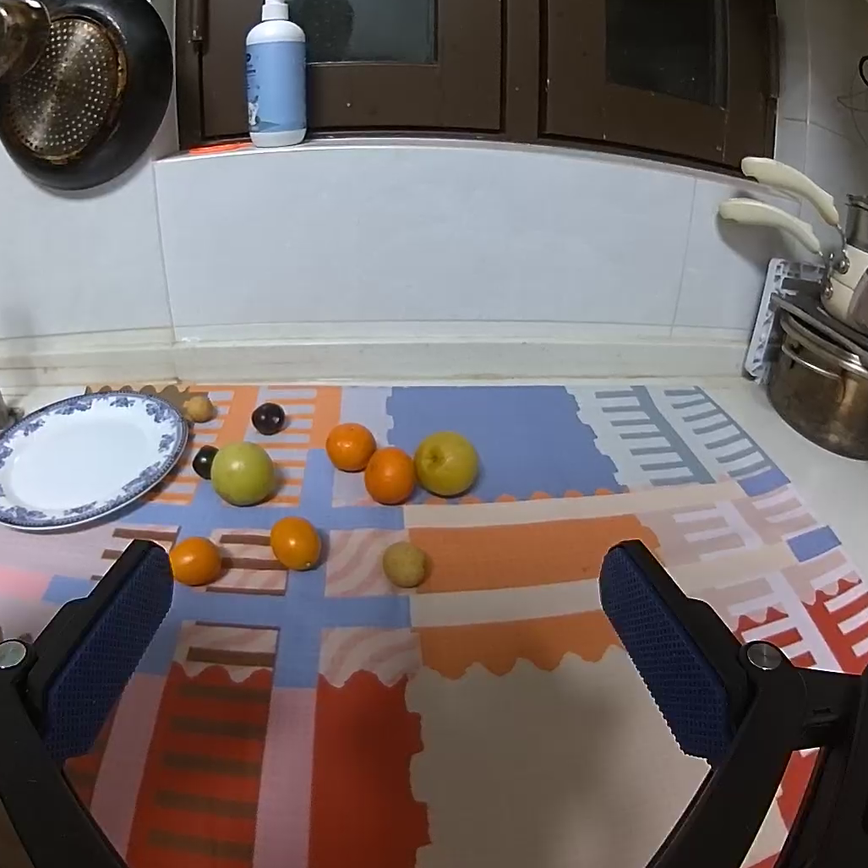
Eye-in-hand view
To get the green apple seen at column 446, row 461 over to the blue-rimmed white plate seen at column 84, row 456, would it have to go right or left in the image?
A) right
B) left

B

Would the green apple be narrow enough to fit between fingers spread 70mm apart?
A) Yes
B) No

A

